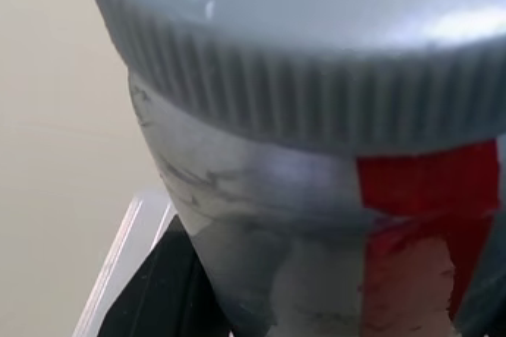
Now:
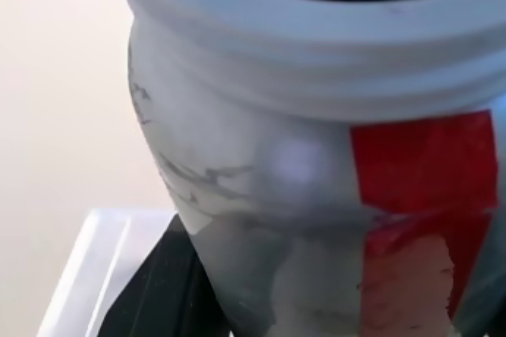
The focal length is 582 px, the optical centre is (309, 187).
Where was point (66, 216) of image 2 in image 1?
[110, 200]
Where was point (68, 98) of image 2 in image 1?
[112, 89]
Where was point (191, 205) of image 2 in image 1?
on the gripper
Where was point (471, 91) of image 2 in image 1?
moved
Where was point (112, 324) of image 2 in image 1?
on the gripper
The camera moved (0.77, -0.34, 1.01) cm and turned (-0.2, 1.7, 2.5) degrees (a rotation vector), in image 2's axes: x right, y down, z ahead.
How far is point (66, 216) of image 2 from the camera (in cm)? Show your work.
Match in image 1: (110, 200)
Lens distortion: small
Without the rotation = (110, 200) rotated by (0.2, -1.7, -2.5) degrees = (91, 207)
Disparity in x = 91 - 66 = 25 px
Pixels from centre = 91 - 309 = -218 px
Depth = (focal length * move right - pixels from centre * move ahead) / disparity = (582 * 0.77 - (-218) * 1.01) / 25 = (448.14 - (-220.18)) / 25 = 668.32 / 25 = 26.7 cm
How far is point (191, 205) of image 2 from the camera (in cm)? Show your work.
Match in image 1: it moves with the camera, so can't triangulate
Depth: about 6.8 cm
